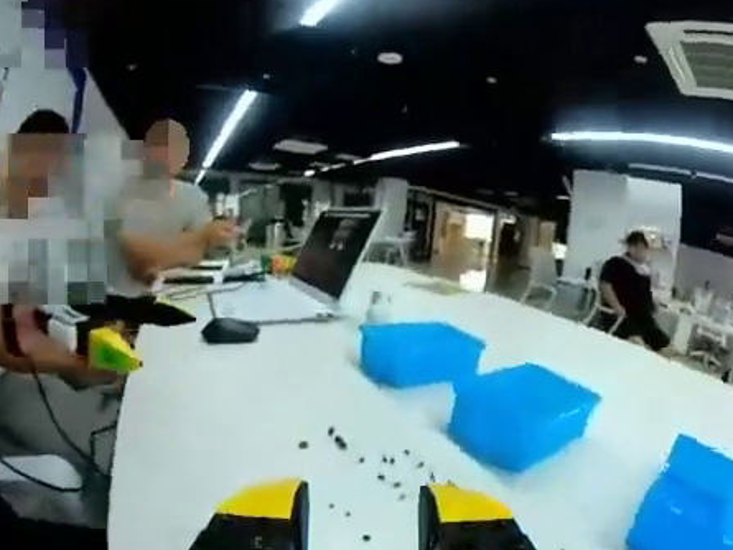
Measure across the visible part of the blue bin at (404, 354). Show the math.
Real size ≈ 17.5 cm
Edge pixels: (361, 355), (480, 355)
Apparent size = 480 − 361 = 119 px
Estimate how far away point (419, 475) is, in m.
0.285
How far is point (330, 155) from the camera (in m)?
4.726
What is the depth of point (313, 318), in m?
0.713
